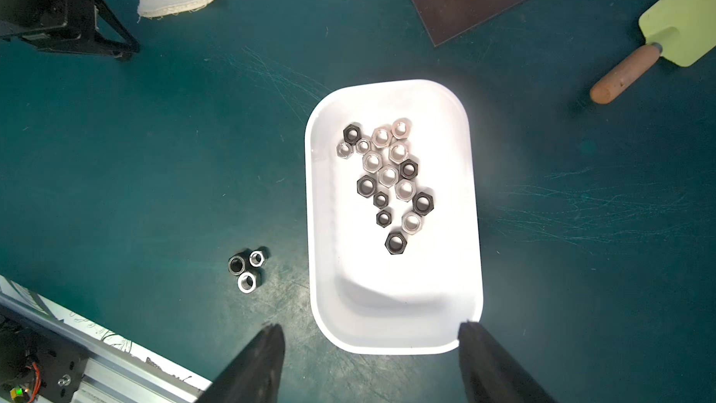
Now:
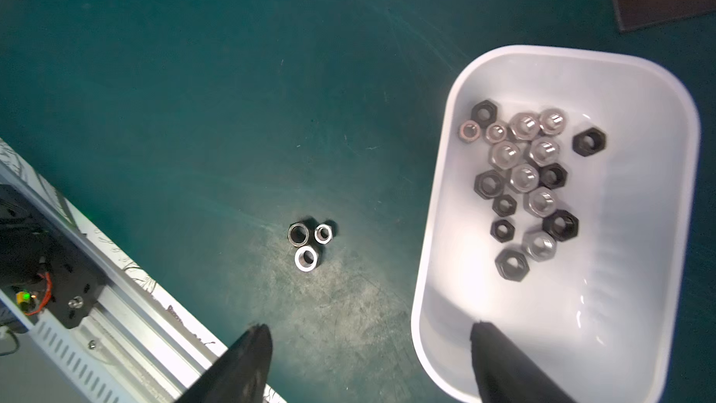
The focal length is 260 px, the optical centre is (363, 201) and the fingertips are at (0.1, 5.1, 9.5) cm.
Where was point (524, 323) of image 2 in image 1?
[411, 283]
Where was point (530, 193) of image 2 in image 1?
[395, 186]
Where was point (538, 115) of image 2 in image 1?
[390, 126]
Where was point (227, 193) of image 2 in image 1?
[175, 249]
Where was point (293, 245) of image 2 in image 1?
[234, 274]
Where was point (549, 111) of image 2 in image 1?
[397, 121]
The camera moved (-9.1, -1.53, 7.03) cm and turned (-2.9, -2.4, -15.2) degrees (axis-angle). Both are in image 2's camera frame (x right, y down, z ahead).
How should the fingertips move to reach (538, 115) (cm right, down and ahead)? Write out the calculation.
Match in image 1: (390, 126)
Lens distortion: small
With the camera's turn undone = (390, 126) rotated by (2.9, 2.4, 15.2) degrees = (422, 123)
Disparity in x = 422 − 538 = -116 px
Pixels from centre = 422 − 363 = 59 px
Depth = (focal length × move right − pixels from centre × move ahead) ÷ disparity = (260 × (-9.1) − 59 × 7.03) ÷ (-116) = (-2366 − 414.77) ÷ (-116) = -2780.77 ÷ (-116) = 24.0 cm
Right of the camera ≈ 16.2 cm
Down from the camera ≈ -7.4 cm
Offset = (right, down, depth) − fingertips = (16.2, -7.4, 24.0) − (0.1, 5.1, 9.5) = (16.1, -12.5, 14.5) cm
Between the fingers? no
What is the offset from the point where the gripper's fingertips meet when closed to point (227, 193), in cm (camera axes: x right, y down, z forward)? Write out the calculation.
Match in image 1: (175, 249)
Lens distortion: small
With the camera's turn undone = (175, 249) rotated by (2.9, 2.4, 15.2) degrees = (188, 187)
Disparity in x = 188 − 227 = -39 px
Pixels from centre = 188 − 363 = -175 px
Depth = (focal length × move right − pixels from centre × move ahead) ÷ disparity = (260 × (-9.1) − (-175) × 7.03) ÷ (-39) = (-2366 − (-1230.25)) ÷ (-39) = -1135.75 ÷ (-39) = 29.1 cm
Right of the camera = (x − centre x) × depth ÷ focal length = (227 − 363) × 29.1 ÷ 260 = -15.2 cm
Down from the camera = (y − centre y) × depth ÷ focal length = (193 − 201) × 29.1 ÷ 260 = -0.9 cm
Offset = (right, down, depth) − fingertips = (-15.2, -0.9, 29.1) − (0.1, 5.1, 9.5) = (-15.3, -6.0, 19.6) cm
Between the fingers? no
